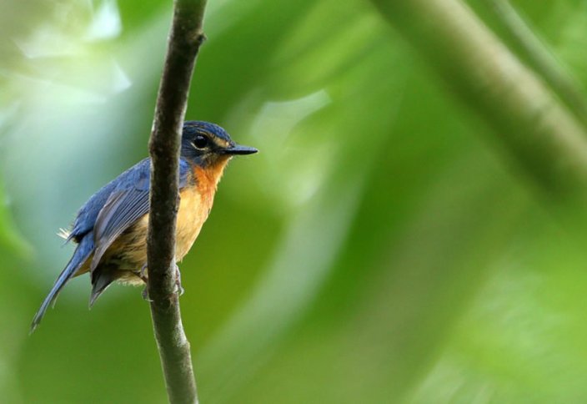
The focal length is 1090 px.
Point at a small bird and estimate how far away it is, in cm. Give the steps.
Pixel: (129, 214)
Edge pixels: (31, 325), (229, 138)
Size in pixels = sqrt((229 - 31)^2 + (325 - 138)^2) = 272 px
Real size ≈ 12.3 cm
Distance = focal length * real size / size in pixels = 1090 * 12.3 / 272 = 49.3 cm
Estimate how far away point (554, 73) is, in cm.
21.2
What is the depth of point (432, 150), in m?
0.222
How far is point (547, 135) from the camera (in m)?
0.210
